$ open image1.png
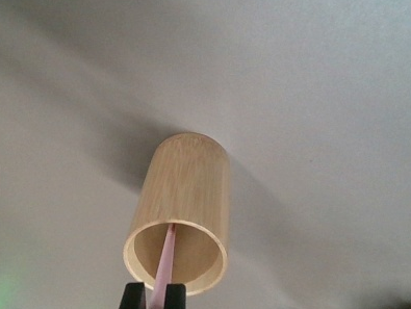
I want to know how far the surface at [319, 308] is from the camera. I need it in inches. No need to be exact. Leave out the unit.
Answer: 20
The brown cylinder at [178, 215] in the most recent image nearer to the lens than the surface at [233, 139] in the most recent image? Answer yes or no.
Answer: Yes
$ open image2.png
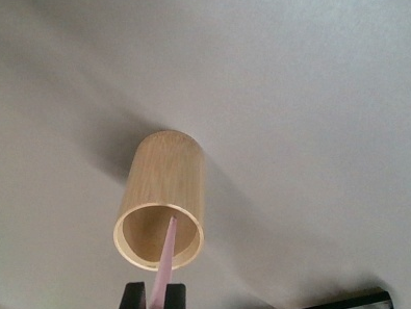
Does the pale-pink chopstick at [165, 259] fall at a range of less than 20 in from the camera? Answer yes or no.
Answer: Yes
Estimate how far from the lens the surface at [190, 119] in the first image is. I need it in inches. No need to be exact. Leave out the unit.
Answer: 15
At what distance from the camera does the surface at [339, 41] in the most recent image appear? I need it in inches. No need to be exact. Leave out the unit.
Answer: 15
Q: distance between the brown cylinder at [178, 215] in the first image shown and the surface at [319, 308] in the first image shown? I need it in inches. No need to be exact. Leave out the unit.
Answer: 12
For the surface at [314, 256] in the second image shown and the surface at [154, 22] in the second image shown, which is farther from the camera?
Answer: surface at [314, 256] in the second image shown
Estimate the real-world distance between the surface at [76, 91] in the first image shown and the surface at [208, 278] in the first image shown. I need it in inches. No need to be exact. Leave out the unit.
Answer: 8
